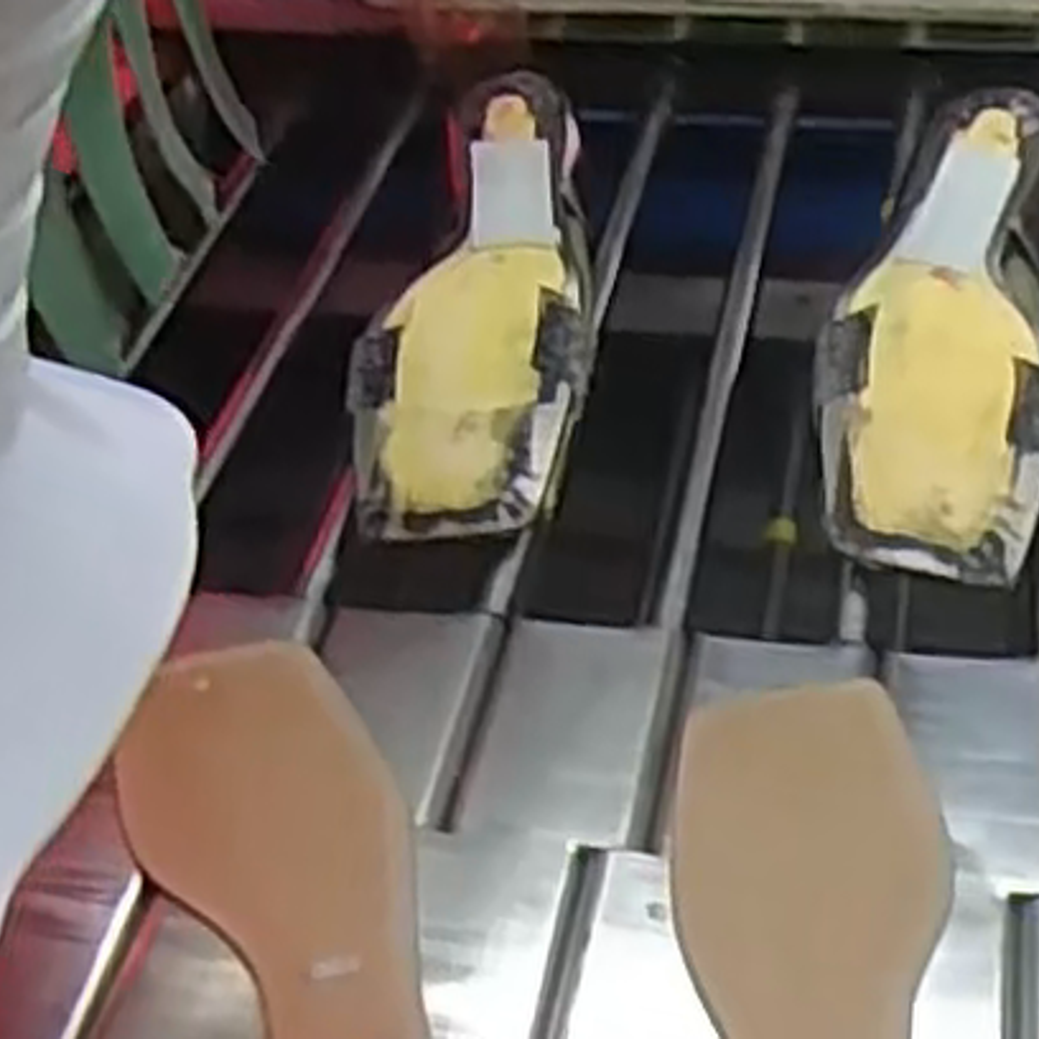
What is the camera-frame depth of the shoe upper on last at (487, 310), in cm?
71.0
